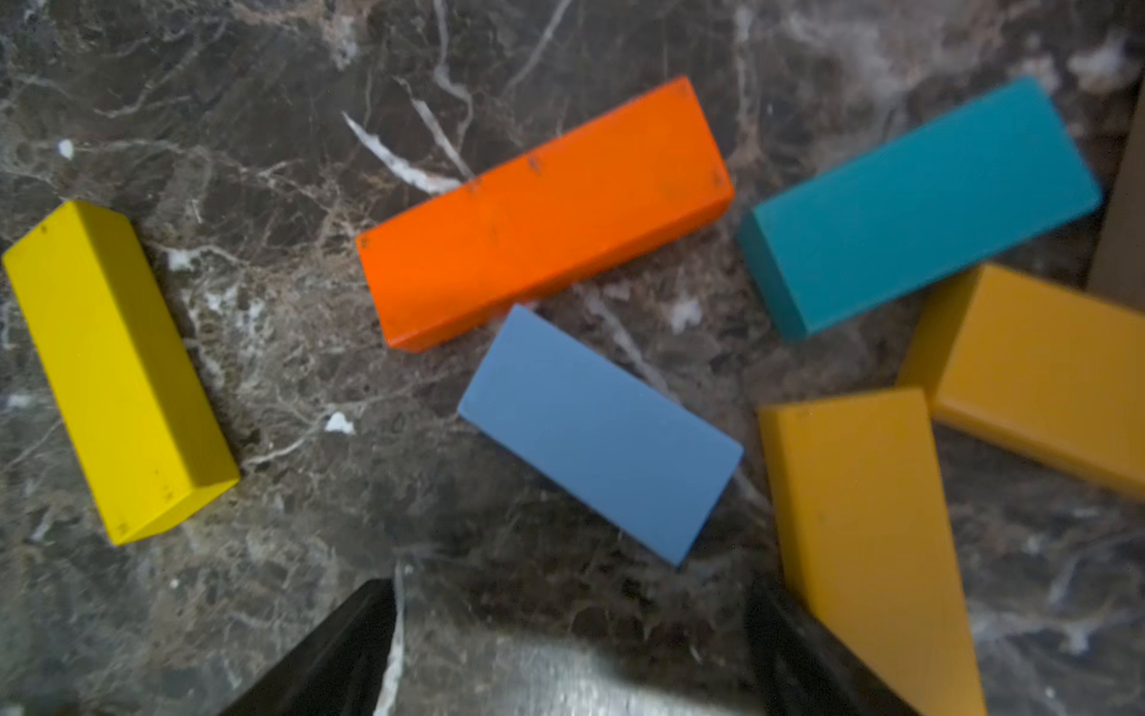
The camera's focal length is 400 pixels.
Q: Check the length of the light blue block at [646, 463].
A: ~6.0 centimetres
Q: how wide would u say the light blue block at [646, 463] is
A: ~2.8 centimetres
Q: What's the distance between the light blue block at [646, 463] and the orange block at [630, 182]?
A: ~6.0 centimetres
